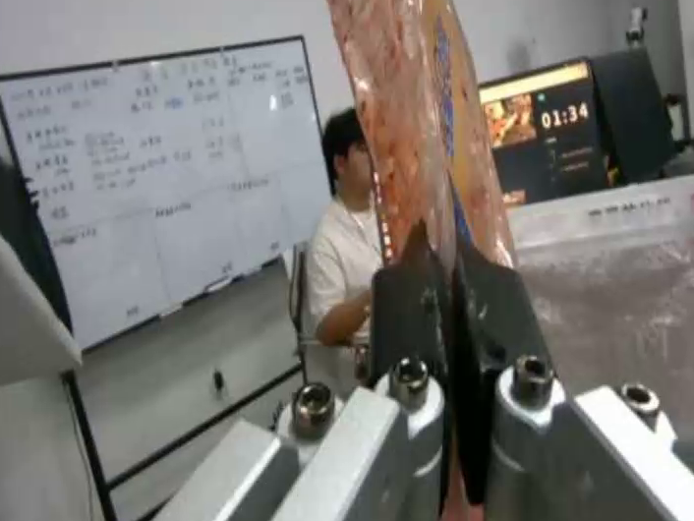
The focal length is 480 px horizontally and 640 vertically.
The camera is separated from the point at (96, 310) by 2.4 m.
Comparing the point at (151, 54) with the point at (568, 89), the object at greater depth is the point at (151, 54).
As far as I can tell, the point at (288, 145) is 3.0 m from the camera.
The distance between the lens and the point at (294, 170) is 3.1 m.
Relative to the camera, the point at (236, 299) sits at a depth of 3.0 m.
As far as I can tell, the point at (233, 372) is 2.9 m from the camera.
